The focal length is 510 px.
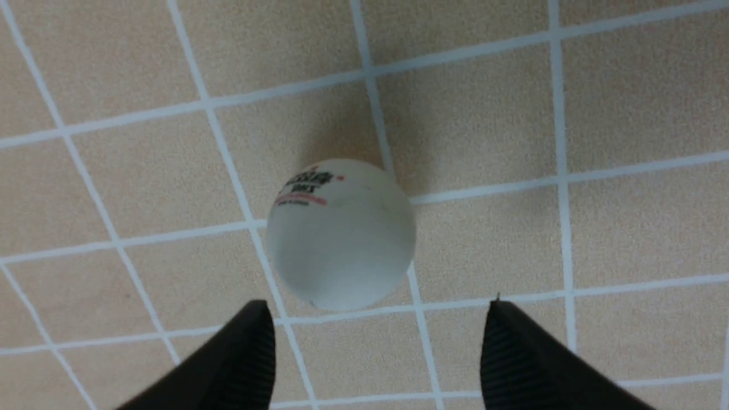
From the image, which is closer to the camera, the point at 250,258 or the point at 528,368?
the point at 528,368

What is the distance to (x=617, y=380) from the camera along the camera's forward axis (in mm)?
167

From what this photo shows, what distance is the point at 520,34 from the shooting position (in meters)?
0.123

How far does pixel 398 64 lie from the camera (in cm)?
12.9

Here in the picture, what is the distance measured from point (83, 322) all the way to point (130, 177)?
63mm

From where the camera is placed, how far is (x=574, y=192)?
13.9 centimetres

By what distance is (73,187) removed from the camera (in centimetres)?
15.6

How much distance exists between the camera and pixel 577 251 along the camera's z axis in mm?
147

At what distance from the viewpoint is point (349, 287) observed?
118 millimetres

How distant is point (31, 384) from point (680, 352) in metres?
0.231

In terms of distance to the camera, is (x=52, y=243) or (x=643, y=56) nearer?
(x=643, y=56)

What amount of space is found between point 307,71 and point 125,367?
0.429ft

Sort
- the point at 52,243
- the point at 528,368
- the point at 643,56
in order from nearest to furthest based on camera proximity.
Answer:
1. the point at 528,368
2. the point at 643,56
3. the point at 52,243

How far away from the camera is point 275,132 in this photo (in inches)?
5.54

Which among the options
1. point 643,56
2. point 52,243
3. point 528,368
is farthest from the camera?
point 52,243

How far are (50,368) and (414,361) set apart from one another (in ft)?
0.447

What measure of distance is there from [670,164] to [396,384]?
108mm

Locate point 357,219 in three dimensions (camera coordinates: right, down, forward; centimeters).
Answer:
(-0.2, 0.2, 11.6)

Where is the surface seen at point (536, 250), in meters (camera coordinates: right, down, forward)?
(0.049, 0.011, 0.148)

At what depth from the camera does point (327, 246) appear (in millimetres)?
115

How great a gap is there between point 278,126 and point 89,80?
5.2 cm

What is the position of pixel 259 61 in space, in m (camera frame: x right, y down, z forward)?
(-0.028, -0.039, 0.132)

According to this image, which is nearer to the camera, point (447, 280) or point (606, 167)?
point (606, 167)
